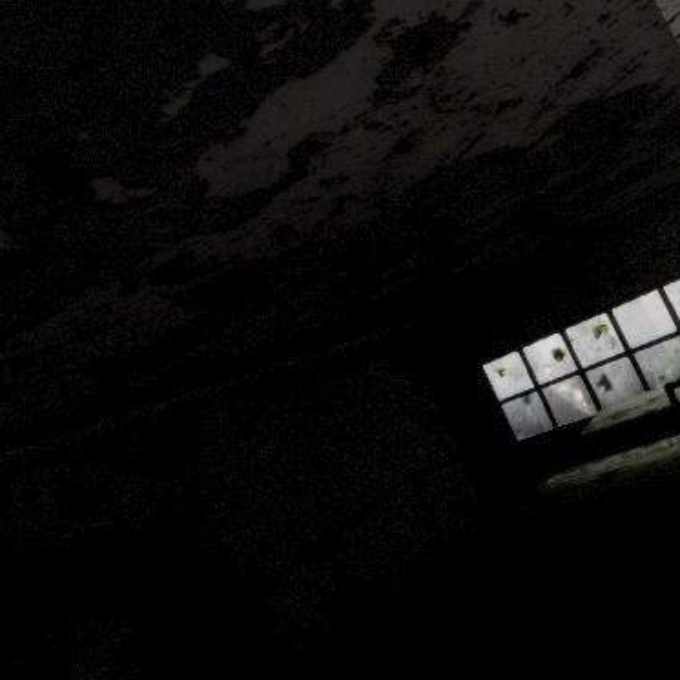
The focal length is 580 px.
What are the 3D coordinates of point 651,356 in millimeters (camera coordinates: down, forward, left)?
(971, 35750, -20532)

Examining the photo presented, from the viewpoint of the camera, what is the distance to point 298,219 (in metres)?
4.14

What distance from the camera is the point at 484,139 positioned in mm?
4002

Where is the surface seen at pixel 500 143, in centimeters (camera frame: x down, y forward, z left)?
(-152, 422, -123)

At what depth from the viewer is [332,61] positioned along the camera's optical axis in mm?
2373

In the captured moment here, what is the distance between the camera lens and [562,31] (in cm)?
284

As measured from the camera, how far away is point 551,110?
395 centimetres

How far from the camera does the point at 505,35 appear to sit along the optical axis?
2.67 m

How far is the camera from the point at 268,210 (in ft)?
12.3

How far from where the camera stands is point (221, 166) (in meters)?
2.94

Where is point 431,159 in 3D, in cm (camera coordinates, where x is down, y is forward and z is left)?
(-129, 399, -65)

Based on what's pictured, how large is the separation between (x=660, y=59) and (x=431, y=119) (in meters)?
1.98

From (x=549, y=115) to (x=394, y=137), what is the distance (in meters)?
1.48

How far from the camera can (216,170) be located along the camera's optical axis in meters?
2.95
